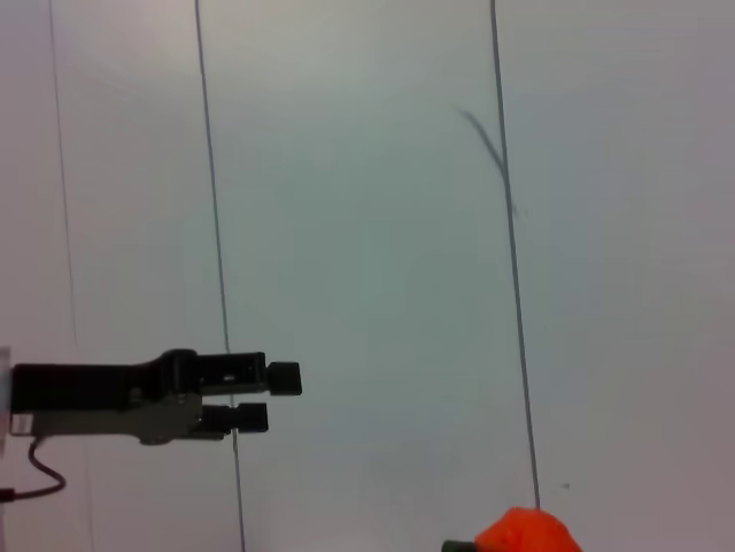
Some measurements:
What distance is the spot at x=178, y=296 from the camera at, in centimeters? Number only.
62.6
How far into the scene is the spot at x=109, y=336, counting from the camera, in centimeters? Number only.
66.1
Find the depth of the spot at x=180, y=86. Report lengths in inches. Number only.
24.2
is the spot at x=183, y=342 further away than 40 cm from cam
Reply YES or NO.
YES
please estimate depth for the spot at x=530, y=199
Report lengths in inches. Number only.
18.7
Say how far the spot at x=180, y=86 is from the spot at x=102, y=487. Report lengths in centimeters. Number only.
38.9
